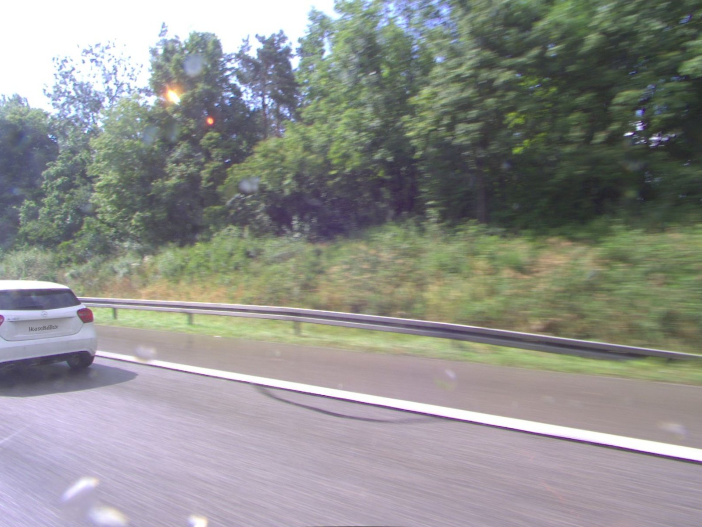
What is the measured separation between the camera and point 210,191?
978 inches

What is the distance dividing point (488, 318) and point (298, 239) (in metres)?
9.93

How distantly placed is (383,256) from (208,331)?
574cm

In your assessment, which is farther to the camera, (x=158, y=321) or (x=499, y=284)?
(x=158, y=321)

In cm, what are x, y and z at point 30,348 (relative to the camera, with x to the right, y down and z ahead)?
(-416, 106, 561)

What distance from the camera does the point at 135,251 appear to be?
24.4m

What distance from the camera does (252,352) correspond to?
335 inches

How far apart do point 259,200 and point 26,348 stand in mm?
17964

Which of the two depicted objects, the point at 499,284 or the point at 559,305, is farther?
the point at 499,284

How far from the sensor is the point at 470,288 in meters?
11.7

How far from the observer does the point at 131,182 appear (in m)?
24.1

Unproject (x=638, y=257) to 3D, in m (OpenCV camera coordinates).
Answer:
(6.79, -0.13, 10.12)

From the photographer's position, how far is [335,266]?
48.4ft

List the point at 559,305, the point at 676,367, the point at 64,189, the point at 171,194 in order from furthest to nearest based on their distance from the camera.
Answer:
1. the point at 64,189
2. the point at 171,194
3. the point at 559,305
4. the point at 676,367

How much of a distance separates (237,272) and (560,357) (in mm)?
13626

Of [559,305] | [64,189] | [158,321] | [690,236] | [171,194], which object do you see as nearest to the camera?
[559,305]

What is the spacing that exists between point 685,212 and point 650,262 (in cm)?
385

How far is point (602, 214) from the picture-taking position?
48.3ft

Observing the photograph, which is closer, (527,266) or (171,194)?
(527,266)

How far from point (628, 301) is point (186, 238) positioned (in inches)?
837

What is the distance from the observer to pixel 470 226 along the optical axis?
1514 cm

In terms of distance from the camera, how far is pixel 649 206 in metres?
12.6

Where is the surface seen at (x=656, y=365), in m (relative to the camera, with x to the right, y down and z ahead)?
(4.64, 1.49, 6.49)
